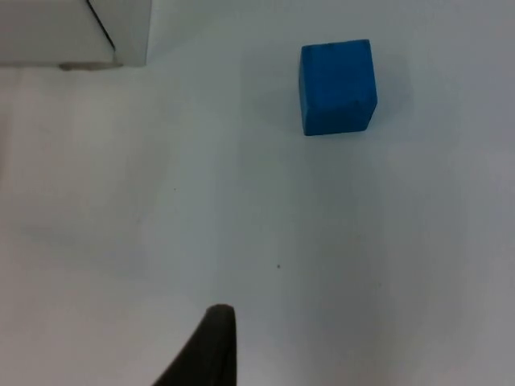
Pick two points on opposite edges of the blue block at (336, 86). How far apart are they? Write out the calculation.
Physical size ~ 6.7 cm
Endpoints: (332, 43), (342, 132)
Apparent size = sqrt((342 - 332)**2 + (132 - 43)**2) = 90 px
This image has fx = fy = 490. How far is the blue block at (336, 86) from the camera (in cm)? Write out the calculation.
Distance from the camera = focal length * physical size / apparent size = 490 * 6.7 / 90 = 36.5 cm
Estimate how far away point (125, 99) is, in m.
0.406
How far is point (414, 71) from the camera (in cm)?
39.9
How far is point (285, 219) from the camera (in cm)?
37.0
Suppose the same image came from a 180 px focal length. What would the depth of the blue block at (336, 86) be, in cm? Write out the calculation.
Distance from the camera = focal length * physical size / apparent size = 180 * 6.7 / 90 = 13.4 cm
